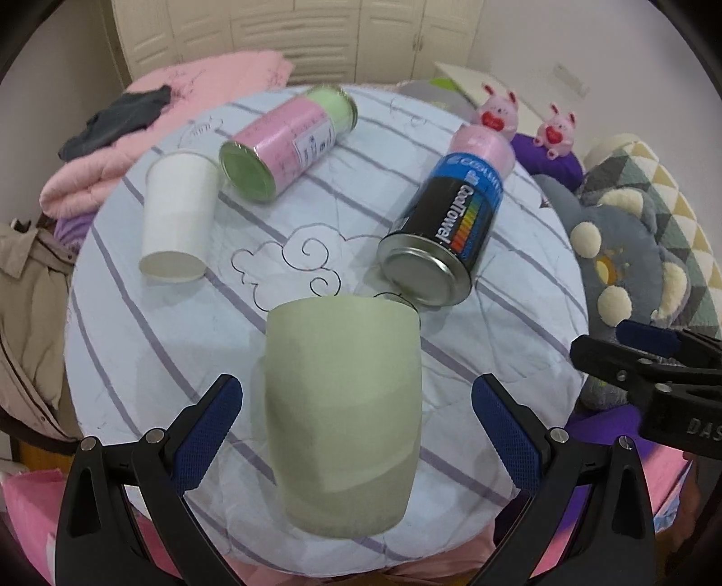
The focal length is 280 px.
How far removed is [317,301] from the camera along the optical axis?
0.11 metres

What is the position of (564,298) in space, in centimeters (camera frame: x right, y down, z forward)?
(19.1, 0.2, 20.1)

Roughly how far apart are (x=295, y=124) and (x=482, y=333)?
21.7 cm

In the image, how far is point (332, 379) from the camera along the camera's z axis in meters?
0.10

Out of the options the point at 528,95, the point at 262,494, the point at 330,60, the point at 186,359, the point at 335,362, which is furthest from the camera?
the point at 330,60

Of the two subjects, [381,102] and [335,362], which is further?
[381,102]

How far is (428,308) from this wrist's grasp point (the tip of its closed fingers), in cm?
8.2

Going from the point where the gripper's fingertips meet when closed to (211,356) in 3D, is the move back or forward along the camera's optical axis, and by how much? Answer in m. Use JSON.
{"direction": "forward", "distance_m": 0.033}

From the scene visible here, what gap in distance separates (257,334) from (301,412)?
0.292 feet

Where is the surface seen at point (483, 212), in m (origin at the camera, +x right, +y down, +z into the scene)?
(0.083, -0.054, 0.161)

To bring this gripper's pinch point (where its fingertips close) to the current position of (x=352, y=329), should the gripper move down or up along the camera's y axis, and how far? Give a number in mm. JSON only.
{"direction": "up", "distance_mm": 22}

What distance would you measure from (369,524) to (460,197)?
7.14 inches

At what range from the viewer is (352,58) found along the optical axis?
1.32 m

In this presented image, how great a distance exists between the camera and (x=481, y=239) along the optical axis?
0.16m

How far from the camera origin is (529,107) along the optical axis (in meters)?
0.96

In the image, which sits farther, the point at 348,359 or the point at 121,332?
the point at 121,332

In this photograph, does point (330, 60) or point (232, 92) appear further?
point (330, 60)

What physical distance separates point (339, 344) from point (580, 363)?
0.402 ft

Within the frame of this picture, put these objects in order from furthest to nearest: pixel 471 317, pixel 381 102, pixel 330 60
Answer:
pixel 330 60, pixel 381 102, pixel 471 317

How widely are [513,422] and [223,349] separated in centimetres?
16.7

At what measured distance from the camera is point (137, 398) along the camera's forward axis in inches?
5.62

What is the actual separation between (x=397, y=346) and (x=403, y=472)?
0.06 metres

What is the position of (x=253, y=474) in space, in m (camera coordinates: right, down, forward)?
(-0.061, 0.107, 0.133)

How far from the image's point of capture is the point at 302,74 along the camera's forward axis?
137.0 cm

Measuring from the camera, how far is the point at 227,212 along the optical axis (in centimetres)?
21.9

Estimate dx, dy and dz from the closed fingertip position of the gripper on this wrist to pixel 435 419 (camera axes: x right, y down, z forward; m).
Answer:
(0.050, 0.041, 0.025)

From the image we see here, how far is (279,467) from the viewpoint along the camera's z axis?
0.10m
